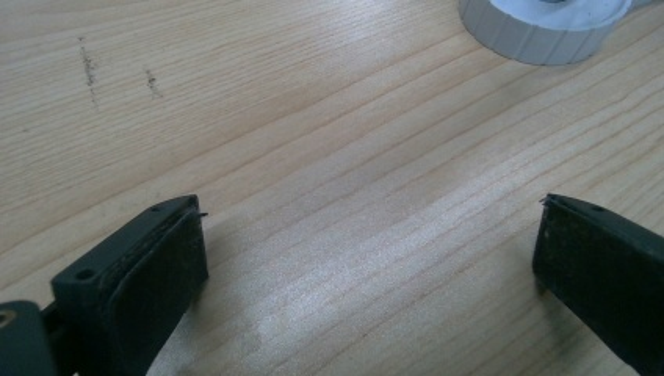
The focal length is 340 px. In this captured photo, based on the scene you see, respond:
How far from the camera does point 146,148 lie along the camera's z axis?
0.374 feet

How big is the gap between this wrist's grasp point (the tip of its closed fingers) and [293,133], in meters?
0.035

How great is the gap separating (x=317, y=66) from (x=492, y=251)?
89 millimetres

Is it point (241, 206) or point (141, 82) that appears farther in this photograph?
point (141, 82)

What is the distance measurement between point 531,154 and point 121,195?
133 mm

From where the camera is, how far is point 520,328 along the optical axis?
88 millimetres

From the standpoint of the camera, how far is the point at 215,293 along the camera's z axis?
93 mm

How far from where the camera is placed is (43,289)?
0.307 ft

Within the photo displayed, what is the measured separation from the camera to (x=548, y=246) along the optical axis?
81 millimetres

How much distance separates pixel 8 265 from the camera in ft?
0.317

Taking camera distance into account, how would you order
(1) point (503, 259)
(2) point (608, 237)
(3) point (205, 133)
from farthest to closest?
(3) point (205, 133) → (1) point (503, 259) → (2) point (608, 237)

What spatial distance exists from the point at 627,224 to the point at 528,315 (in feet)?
0.115

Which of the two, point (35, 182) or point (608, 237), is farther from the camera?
point (35, 182)

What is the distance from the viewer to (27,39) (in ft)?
0.451

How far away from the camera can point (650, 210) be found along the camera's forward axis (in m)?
0.103

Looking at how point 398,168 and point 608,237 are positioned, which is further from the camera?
point 398,168

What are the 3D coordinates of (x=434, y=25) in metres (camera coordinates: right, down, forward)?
(0.042, -0.067, 0.140)

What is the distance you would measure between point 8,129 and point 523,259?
0.174 m

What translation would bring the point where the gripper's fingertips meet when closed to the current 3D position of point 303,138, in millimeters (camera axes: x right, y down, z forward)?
(-19, -24, 2)

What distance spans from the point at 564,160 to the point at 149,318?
0.125 m

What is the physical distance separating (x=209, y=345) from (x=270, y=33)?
116 millimetres

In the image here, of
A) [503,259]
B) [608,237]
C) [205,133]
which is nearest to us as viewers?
[608,237]

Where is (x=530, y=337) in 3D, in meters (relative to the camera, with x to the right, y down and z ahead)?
(0.051, 0.039, 0.087)

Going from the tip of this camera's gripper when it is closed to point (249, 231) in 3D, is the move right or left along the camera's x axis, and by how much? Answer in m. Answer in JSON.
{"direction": "left", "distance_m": 0.034}

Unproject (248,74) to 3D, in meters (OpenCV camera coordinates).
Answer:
(-0.032, -0.043, 0.128)

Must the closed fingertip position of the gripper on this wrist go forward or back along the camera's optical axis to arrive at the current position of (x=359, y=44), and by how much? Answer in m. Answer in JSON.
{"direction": "forward", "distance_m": 0.021}

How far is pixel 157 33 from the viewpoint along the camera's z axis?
139 millimetres
